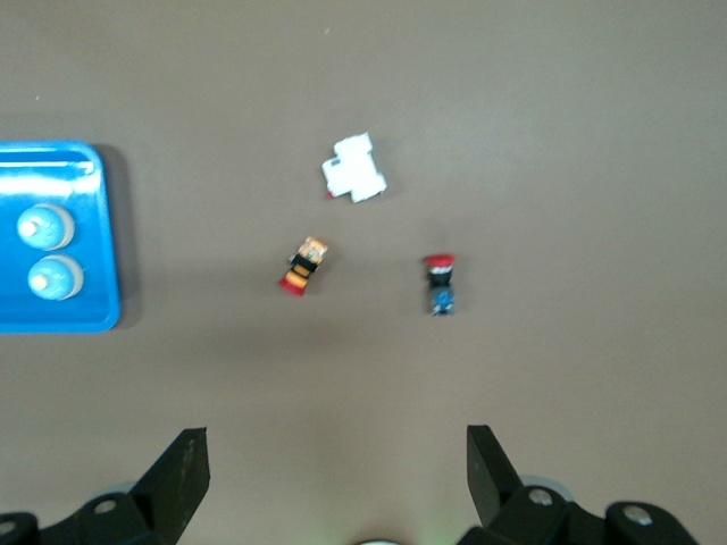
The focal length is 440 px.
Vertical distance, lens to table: 605 mm.
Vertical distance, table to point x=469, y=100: 0 mm.
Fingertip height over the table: 455 mm.
